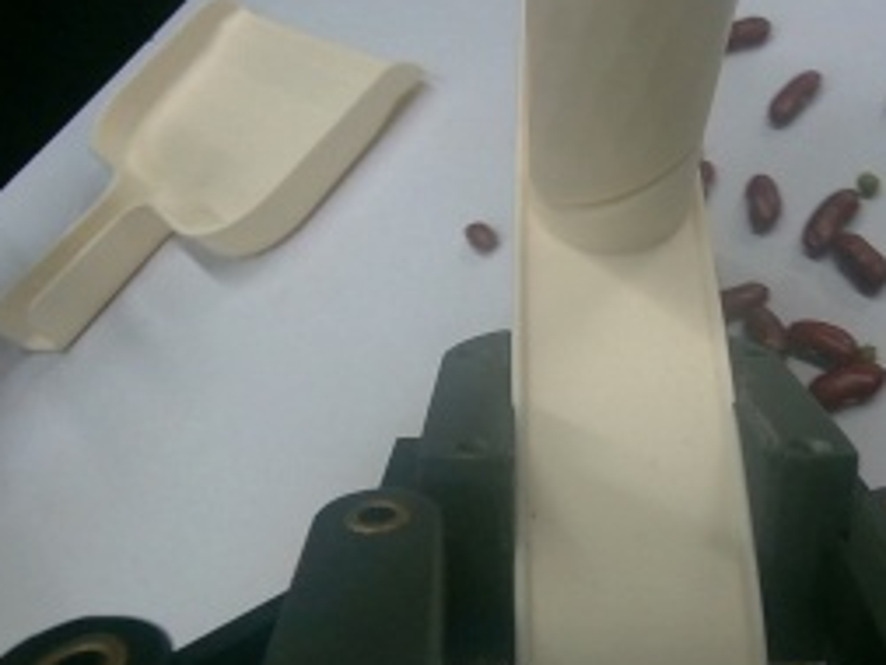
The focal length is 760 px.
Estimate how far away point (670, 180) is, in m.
0.092
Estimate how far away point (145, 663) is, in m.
0.059
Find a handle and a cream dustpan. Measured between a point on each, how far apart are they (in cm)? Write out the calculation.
Handle: pixel (40, 313), depth: about 30.0 cm
Cream dustpan: pixel (236, 127), depth: about 33.5 cm
Difference in the image plane: about 10.7 cm
Depth difference = 33.5 - 30.0 = 3.5 cm
Distance = sqrt(difference in the image plane^2 + depth difference^2) = sqrt(10.7^2 + 3.5^2) = 11.3 cm
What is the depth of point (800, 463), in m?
0.077
